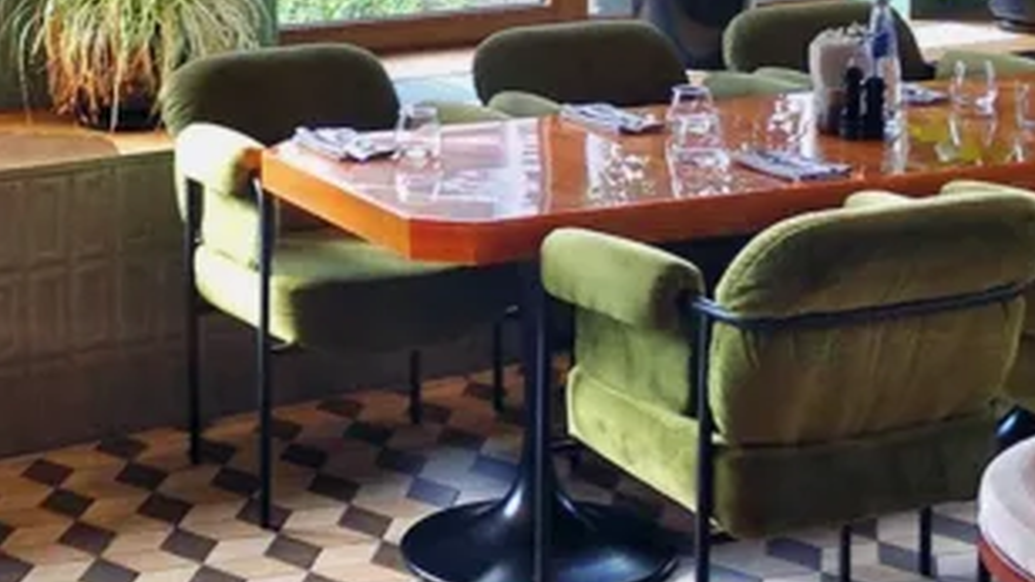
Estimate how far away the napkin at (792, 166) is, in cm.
405.5
